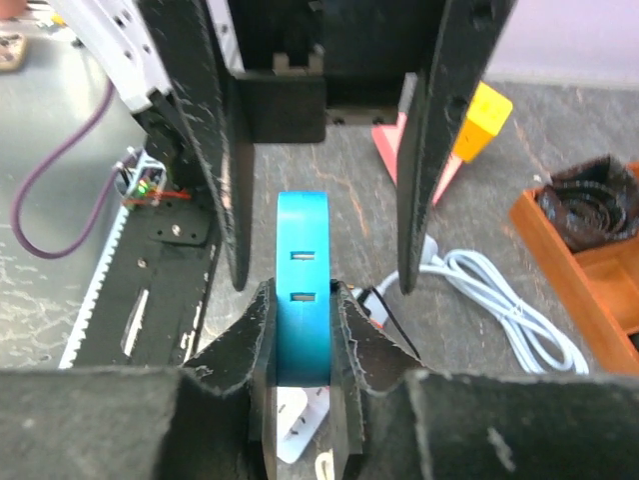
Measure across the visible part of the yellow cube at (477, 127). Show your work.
Physical size: about 8.2 cm
Opposite edges: (459, 157), (498, 93)
Size in the image = sqrt((498 - 459)^2 + (157 - 93)^2) = 75 px
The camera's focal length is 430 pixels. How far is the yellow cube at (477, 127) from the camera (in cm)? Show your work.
Distance from the camera = focal length * physical size / size in the image = 430 * 8.2 / 75 = 47.0 cm
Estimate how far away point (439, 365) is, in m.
0.43
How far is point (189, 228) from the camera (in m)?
0.50
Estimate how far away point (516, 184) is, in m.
0.54
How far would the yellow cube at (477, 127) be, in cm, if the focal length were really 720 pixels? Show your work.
Distance from the camera = focal length * physical size / size in the image = 720 * 8.2 / 75 = 78.7 cm
